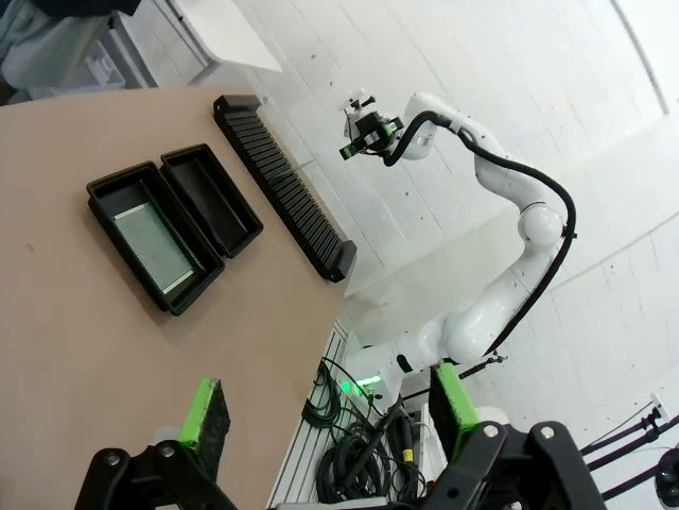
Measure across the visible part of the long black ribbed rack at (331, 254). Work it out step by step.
Actual span ≈ 46.1 cm
Edge pixels: (228, 97), (346, 275)
Apparent span = √((346 - 228)² + (275 - 97)²) = 214 px
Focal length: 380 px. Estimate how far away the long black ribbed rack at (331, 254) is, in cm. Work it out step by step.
Distance = focal length × actual span / apparent span = 380 × 46.1 / 214 = 81.9 cm
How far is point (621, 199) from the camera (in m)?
1.562
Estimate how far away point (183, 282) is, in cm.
47.6
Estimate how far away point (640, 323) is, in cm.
178.5
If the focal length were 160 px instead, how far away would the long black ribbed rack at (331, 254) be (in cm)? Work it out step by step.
Distance = focal length × actual span / apparent span = 160 × 46.1 / 214 = 34.5 cm
